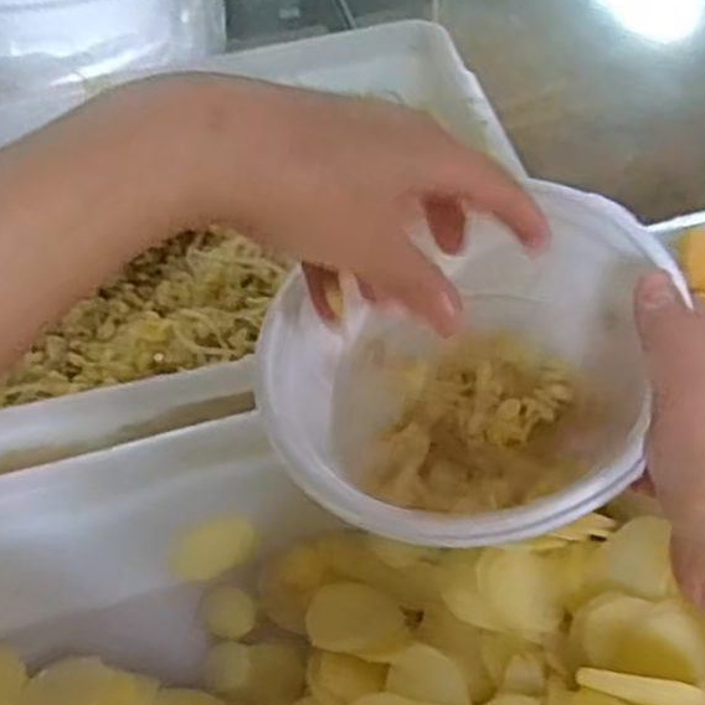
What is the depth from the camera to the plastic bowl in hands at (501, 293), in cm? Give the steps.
Opposite edges: (254, 364), (644, 364)
True size parallel to the image plane ≈ 16.1 cm
Size in pixels = 644 − 254 = 390 px
Focal length ≈ 930 px
Distance = focal length × true size / size in pixels = 930 × 16.1 / 390 = 38.4 cm
